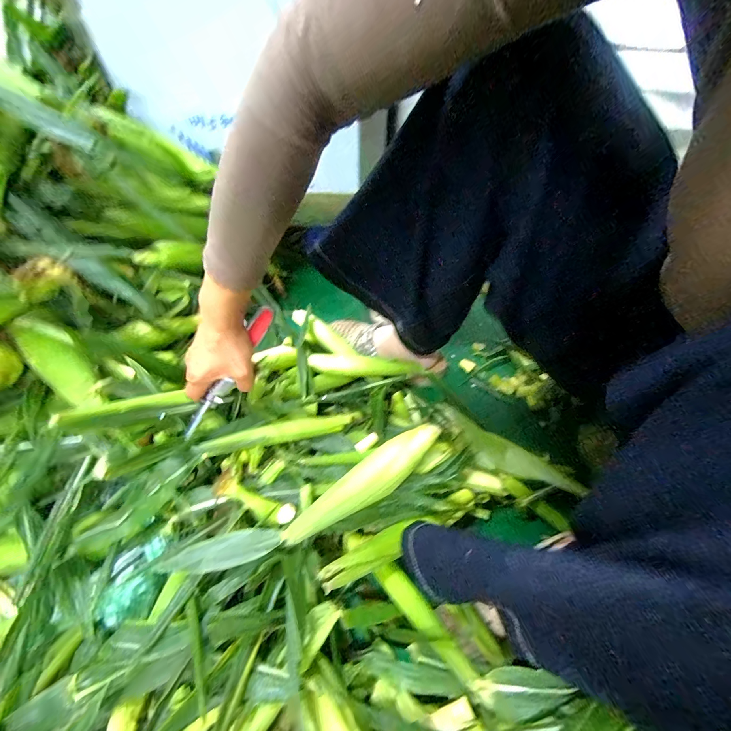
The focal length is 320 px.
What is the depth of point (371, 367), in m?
0.510
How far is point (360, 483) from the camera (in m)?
0.361
